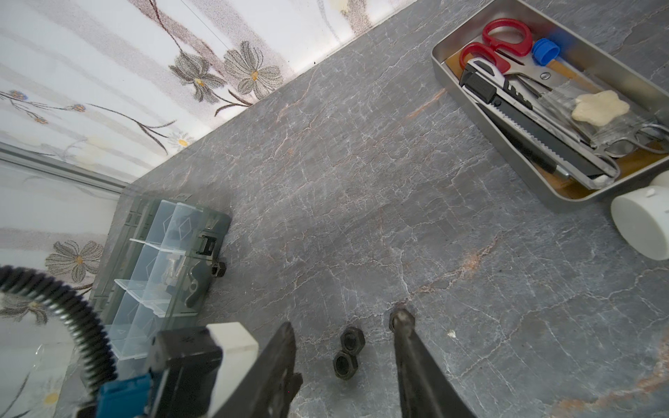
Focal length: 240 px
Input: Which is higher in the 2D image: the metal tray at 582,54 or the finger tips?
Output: The metal tray at 582,54 is higher in the 2D image.
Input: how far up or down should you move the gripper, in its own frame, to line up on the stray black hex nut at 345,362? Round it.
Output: Move 0.15 m down.
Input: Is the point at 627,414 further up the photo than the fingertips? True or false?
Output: False.
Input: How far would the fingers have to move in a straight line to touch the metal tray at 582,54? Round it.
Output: It's 0.28 m.
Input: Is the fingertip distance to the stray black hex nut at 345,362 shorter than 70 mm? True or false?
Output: False
